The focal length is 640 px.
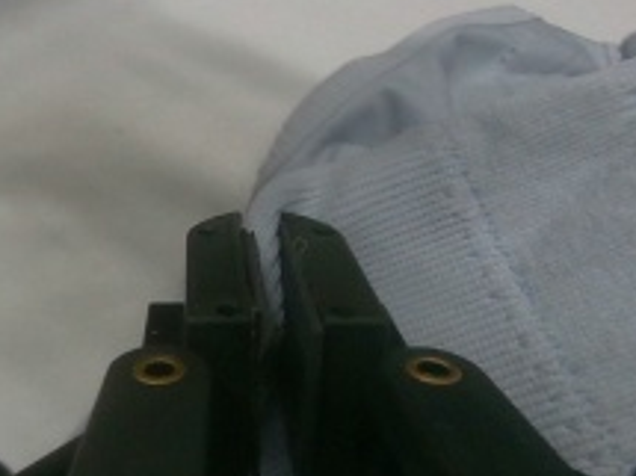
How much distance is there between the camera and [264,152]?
0.254 m

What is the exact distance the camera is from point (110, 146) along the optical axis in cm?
24.5

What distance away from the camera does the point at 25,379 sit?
0.177 meters

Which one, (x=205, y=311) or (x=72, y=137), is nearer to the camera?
(x=205, y=311)

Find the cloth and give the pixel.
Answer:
[587, 238]

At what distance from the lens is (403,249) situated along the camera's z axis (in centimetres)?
15.1

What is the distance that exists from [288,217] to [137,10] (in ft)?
0.781

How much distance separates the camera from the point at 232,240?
103 mm

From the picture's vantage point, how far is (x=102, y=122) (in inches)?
10.00

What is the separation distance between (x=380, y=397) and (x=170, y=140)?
0.653 feet

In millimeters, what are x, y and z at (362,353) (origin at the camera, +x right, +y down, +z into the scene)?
(5, 14, 80)

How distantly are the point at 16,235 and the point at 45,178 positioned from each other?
29 millimetres

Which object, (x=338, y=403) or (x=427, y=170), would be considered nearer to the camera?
(x=338, y=403)

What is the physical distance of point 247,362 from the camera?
79mm

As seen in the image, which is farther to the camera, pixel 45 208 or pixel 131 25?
pixel 131 25

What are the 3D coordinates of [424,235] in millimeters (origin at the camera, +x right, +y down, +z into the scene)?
(23, -1, 155)

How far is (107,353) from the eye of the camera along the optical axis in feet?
0.614
